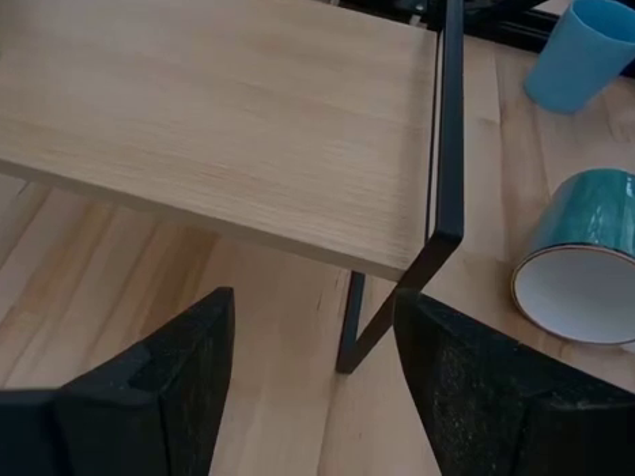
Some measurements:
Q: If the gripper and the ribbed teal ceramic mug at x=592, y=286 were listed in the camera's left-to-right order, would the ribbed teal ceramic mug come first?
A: No.
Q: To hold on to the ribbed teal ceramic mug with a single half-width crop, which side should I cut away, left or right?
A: Left.
